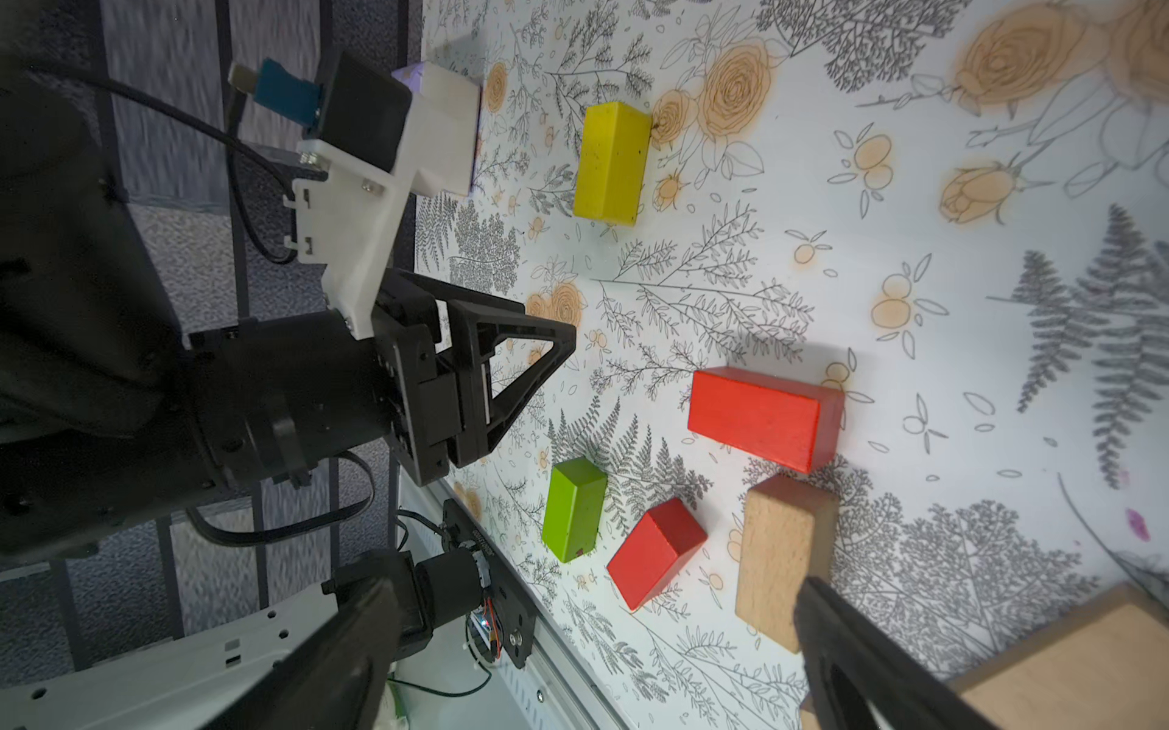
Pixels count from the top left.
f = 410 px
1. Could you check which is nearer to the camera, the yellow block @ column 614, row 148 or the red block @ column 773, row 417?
The red block is nearer.
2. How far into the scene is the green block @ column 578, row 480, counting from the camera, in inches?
11.2 inches.
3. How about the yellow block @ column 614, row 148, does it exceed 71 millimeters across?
No.
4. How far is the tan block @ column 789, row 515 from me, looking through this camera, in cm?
Estimated at 17.1 centimeters.
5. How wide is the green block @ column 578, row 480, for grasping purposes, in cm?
4.0 centimeters
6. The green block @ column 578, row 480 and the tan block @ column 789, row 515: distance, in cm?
~14.7 centimeters
